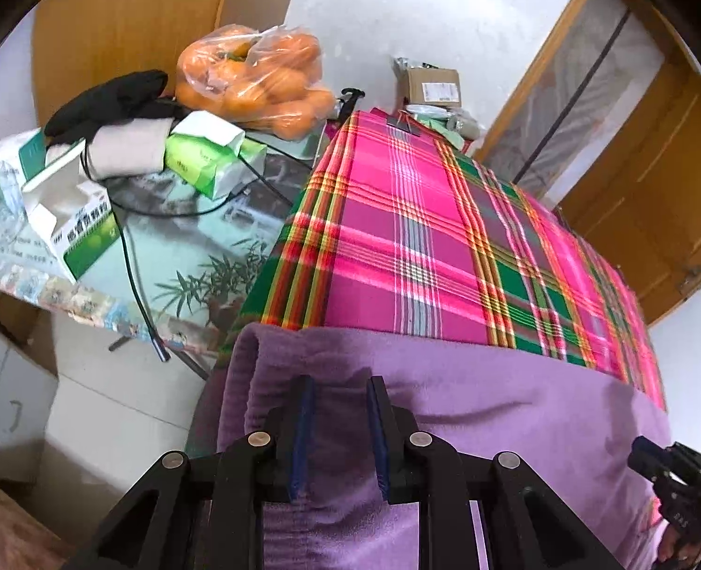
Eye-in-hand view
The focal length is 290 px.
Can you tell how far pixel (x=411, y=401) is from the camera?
13.3 cm
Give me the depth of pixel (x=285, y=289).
15.1 cm
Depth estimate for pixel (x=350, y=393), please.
12.2 cm
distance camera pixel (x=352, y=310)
15.8 cm
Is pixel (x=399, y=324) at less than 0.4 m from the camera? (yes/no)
yes
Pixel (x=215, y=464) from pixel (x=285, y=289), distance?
9.9 cm
